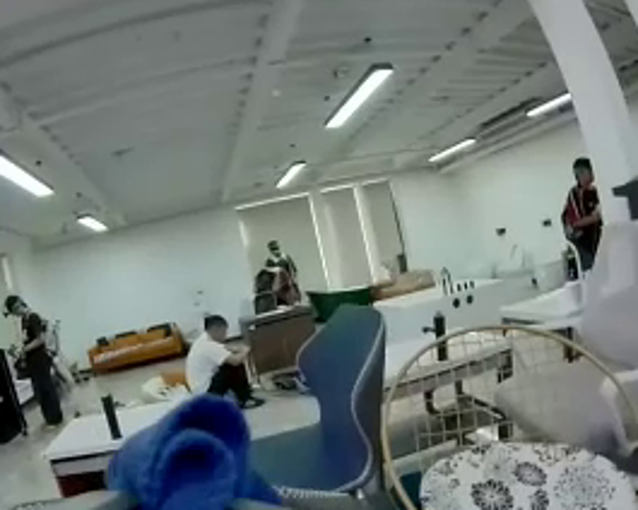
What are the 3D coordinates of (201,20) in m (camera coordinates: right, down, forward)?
(-0.622, -1.505, 2.071)

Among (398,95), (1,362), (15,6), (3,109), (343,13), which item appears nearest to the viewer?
(15,6)

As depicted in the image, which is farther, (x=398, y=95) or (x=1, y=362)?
(x=398, y=95)

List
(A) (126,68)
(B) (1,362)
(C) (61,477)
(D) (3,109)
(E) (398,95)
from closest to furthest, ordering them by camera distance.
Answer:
1. (C) (61,477)
2. (D) (3,109)
3. (A) (126,68)
4. (B) (1,362)
5. (E) (398,95)

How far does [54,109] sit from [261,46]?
64.80 inches

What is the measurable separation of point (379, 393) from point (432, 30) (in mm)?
3265

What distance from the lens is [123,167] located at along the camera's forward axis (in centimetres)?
390.0

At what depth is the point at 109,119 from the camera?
2.76 m

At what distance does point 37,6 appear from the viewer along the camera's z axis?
1133 mm

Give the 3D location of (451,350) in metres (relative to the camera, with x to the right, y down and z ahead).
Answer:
(0.575, 0.383, 1.589)

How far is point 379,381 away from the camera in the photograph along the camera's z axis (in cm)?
83.1

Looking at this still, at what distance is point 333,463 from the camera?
932 mm

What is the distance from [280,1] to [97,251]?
165.81 inches

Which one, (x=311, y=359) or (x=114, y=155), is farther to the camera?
(x=114, y=155)

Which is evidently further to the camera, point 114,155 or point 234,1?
point 114,155

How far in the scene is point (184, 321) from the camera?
502.8 cm

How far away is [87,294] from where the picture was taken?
14.990 ft

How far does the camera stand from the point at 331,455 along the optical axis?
96.9cm

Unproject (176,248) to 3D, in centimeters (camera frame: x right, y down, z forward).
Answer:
(-201.5, -12.7, 501.7)

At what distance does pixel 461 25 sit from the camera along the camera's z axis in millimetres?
3065

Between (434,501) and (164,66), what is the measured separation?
2.87 meters

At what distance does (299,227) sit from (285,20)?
3673 millimetres

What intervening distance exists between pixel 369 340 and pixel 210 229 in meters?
4.67
